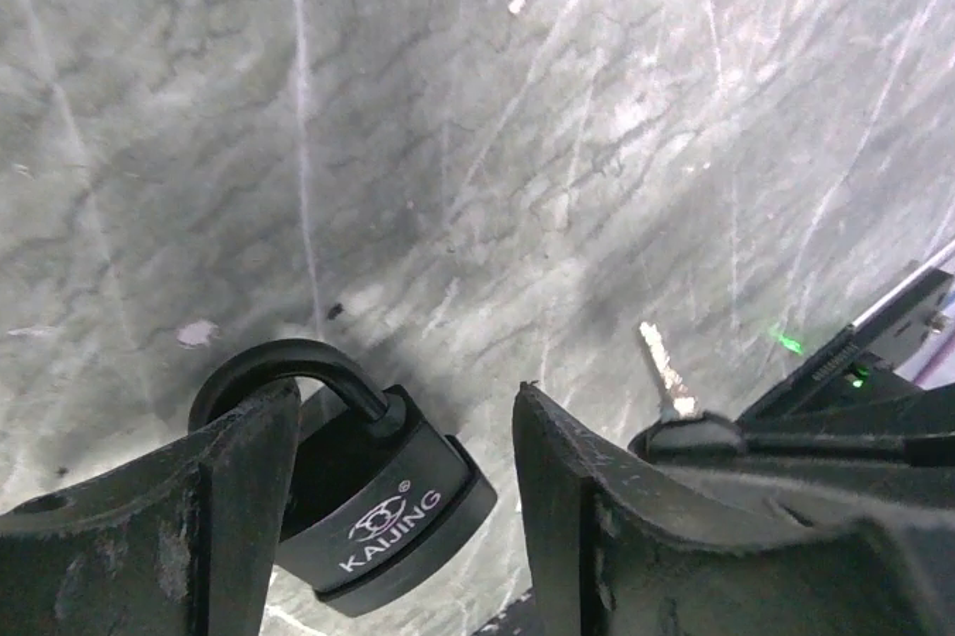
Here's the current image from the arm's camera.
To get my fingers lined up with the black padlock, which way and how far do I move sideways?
Left 0.1 in.
